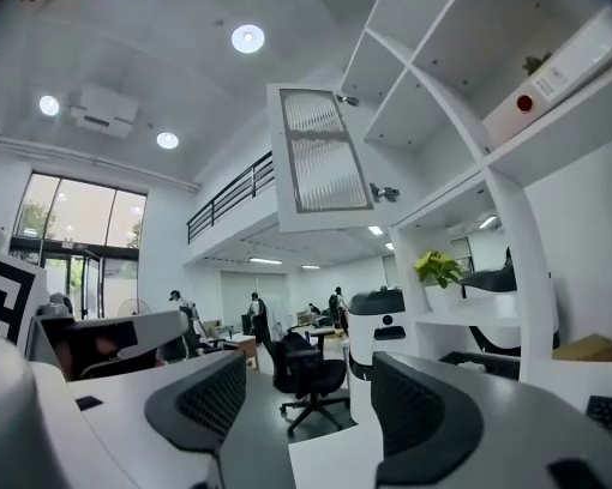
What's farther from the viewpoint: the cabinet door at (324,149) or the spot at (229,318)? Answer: the spot at (229,318)
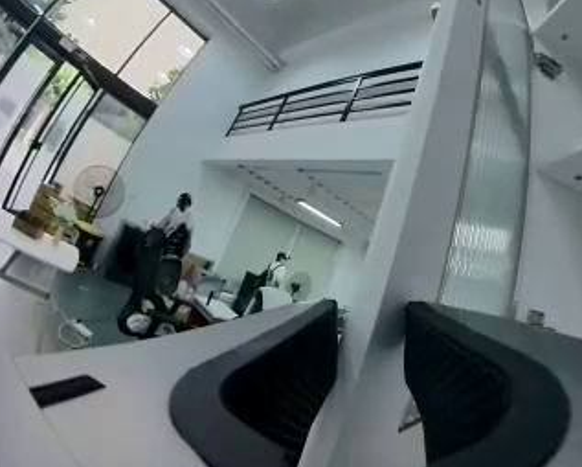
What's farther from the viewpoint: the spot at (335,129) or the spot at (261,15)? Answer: the spot at (261,15)
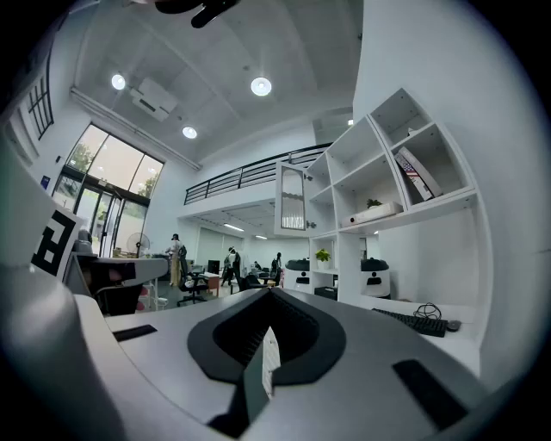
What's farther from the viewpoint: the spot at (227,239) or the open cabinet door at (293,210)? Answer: the spot at (227,239)
